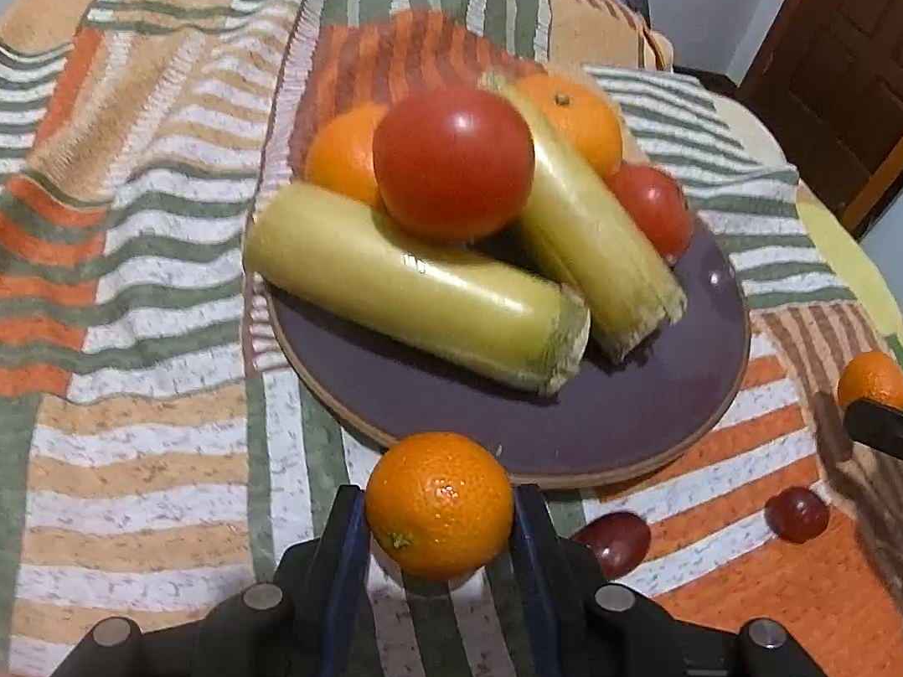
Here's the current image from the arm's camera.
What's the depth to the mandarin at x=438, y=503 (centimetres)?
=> approximately 10.5 cm
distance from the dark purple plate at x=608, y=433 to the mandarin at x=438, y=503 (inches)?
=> approximately 3.1 in
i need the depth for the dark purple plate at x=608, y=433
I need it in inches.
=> approximately 6.3 in
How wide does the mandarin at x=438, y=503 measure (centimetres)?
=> approximately 3.2 cm
